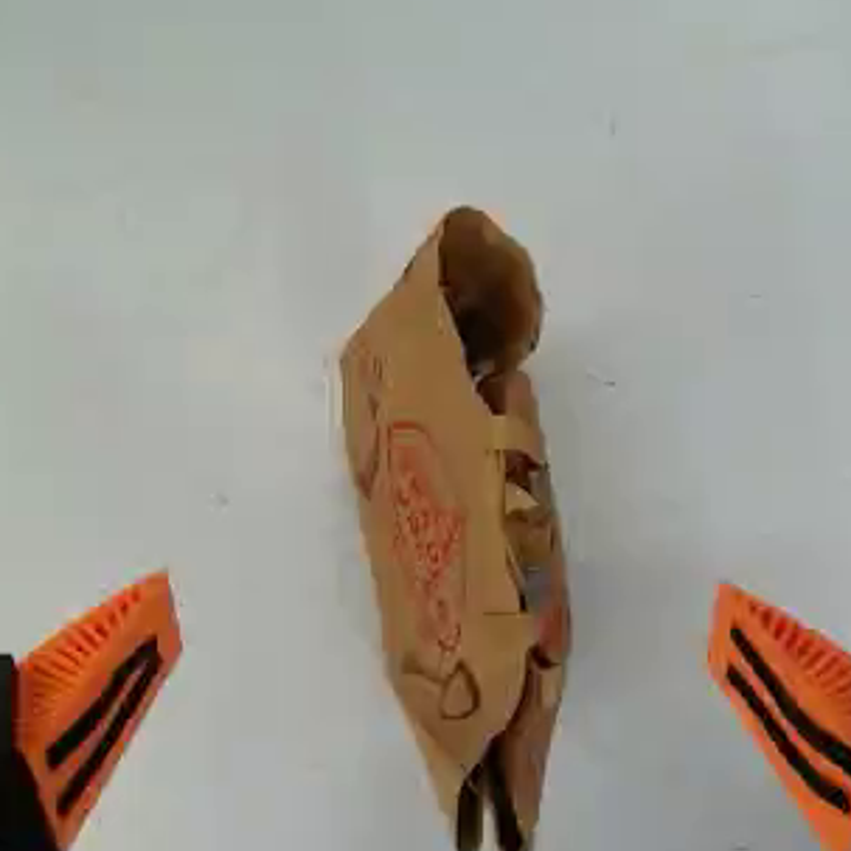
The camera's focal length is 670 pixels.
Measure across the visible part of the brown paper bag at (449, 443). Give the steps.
Real size ~ 34.4 cm
Opposite edges: (431, 234), (482, 813)
Size in the image = sqrt((482 - 431)**2 + (813 - 234)**2) = 581 px
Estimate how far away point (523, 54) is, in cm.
68.0
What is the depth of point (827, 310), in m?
0.657
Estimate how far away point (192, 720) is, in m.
0.737
